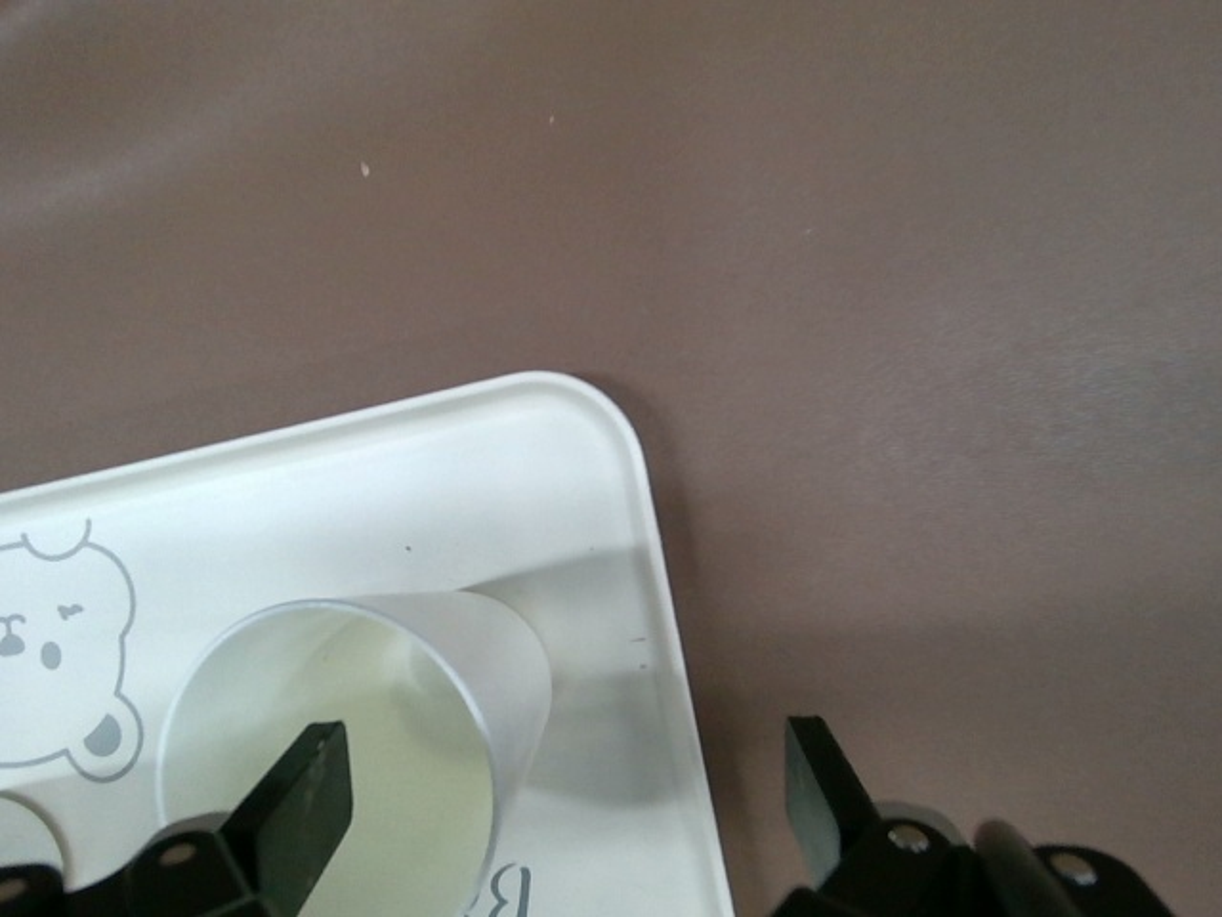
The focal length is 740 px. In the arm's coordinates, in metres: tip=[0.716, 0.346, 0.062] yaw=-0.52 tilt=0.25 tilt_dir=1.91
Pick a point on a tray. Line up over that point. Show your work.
Tray: at (380, 497)
Spot straight below the gripper: (615, 667)
Offset right in the image ≈ -0.076 m
Offset up in the image ≈ 0.052 m
Image right, in the arm's axes = (cos(yaw), sin(yaw)) = (cos(-0.52), sin(-0.52)) = (0.868, -0.497)
Image up, in the arm's axes = (-sin(yaw), cos(yaw)) = (0.497, 0.868)
Move = offset right · image right + offset up · image up = -0.076 · (0.868, -0.497) + 0.052 · (0.497, 0.868) = (-0.040, 0.083) m
Target = tip + move = (0.716, 0.346) + (-0.040, 0.083) = (0.676, 0.429) m
Length of the move = √((-0.040)² + 0.083²) = 0.092 m
Lined up before the move (within 0.02 m)? 0.092 ≥ 0.02, so no
